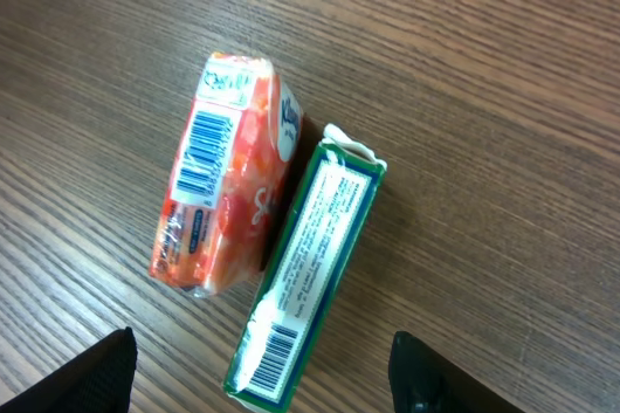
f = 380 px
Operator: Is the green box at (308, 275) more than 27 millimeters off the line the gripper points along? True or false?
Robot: false
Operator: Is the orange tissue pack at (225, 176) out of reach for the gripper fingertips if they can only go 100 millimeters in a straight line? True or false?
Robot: false
